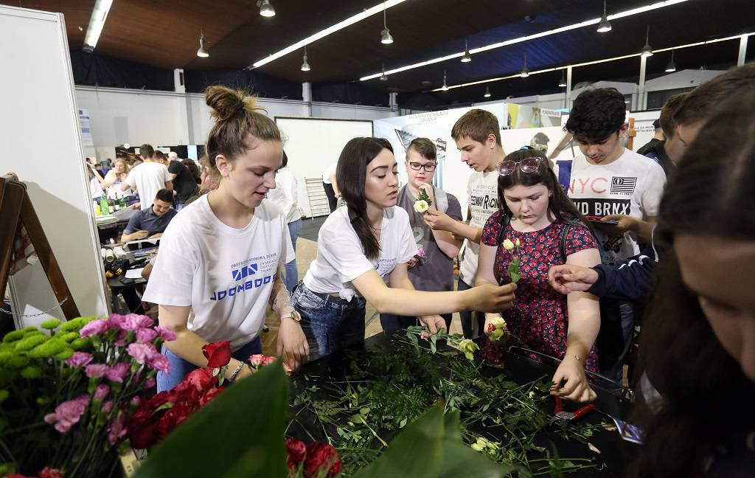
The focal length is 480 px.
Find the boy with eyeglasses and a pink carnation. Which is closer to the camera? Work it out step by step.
Boy with eyeglasses: at (422, 234), depth ≈ 224.4 cm
Pink carnation: at (68, 413), depth ≈ 57.0 cm
Comparison: 57.0 < 224.4
Closer: pink carnation
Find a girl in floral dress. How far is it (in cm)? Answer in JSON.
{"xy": [539, 253], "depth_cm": 147.9}
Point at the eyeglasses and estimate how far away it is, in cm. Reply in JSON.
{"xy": [522, 164], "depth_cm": 144.4}
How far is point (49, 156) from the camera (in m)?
1.73
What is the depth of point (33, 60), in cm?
166.6
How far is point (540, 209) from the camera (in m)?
1.47
